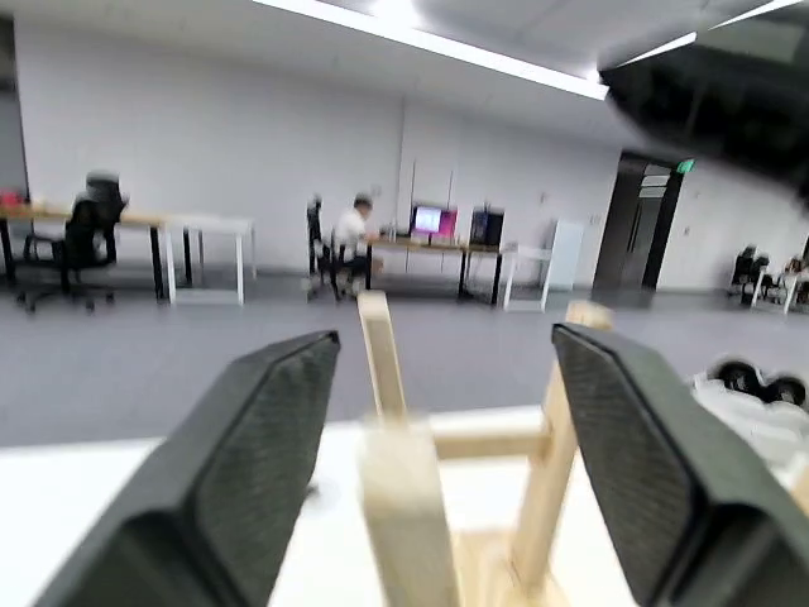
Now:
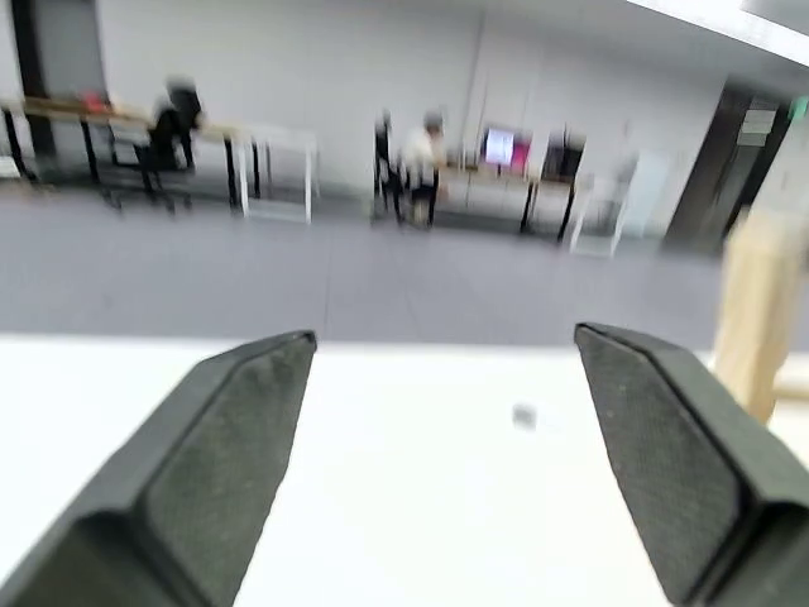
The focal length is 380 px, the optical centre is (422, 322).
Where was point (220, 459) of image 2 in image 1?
on the gripper
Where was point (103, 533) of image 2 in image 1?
on the gripper
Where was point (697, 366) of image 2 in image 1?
on the gripper
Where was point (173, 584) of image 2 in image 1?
on the gripper
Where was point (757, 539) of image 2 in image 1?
on the gripper
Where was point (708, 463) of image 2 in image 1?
on the gripper
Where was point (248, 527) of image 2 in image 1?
on the gripper
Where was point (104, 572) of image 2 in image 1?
on the gripper
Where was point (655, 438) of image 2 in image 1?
on the gripper
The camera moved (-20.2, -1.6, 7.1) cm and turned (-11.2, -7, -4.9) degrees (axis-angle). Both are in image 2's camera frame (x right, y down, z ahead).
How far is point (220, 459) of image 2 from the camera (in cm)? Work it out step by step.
Match in image 1: it moves with the camera, so can't triangulate
Depth by eye ≈ 6.2 cm
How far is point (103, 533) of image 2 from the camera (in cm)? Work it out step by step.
Match in image 1: it moves with the camera, so can't triangulate
Depth by eye ≈ 4.5 cm
